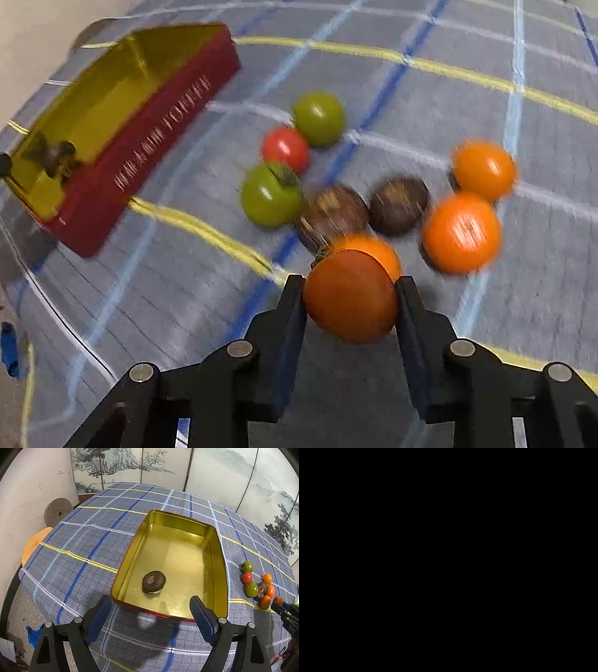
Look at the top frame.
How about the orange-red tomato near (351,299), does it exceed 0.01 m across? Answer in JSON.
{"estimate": true}
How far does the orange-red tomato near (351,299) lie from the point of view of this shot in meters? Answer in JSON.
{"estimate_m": 0.097}
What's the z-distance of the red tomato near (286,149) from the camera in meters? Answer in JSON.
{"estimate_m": 0.195}
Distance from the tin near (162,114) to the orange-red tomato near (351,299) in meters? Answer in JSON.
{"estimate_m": 0.213}
